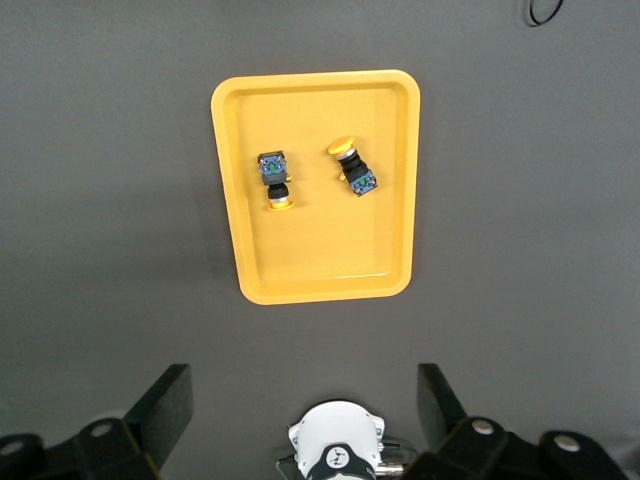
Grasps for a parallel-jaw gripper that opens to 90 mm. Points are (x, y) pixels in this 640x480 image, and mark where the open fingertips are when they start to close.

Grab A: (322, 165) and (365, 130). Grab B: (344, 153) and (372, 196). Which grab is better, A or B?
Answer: A

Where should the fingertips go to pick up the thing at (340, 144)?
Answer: [[336, 174], [369, 154]]

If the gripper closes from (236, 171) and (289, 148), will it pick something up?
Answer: No

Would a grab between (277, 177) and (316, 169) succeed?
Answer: No

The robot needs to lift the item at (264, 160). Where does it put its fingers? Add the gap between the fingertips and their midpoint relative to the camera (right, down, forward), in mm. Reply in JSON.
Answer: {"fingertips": [[258, 182], [297, 176]], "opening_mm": 56, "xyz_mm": [-63, -88, 547]}

